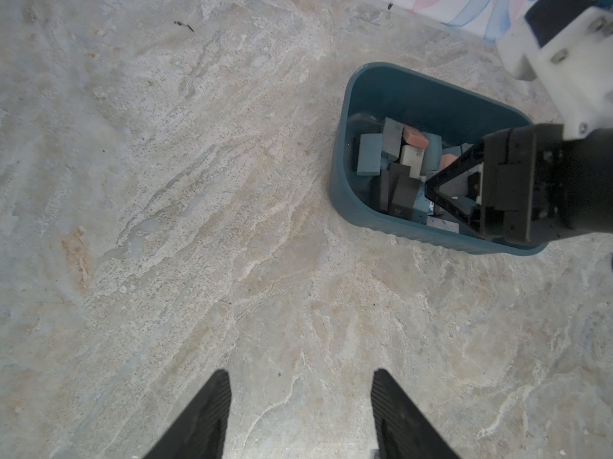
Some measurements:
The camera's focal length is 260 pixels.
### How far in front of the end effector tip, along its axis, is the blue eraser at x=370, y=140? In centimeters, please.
23.9 centimeters.

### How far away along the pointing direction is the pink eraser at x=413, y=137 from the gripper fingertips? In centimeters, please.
24.7 centimeters.

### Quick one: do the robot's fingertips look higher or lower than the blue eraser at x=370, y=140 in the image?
Lower.

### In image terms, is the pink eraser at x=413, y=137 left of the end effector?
No.

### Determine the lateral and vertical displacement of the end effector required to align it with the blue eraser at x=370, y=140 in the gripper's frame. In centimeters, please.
Right: 7.6 centimeters, then up: 4.4 centimeters.

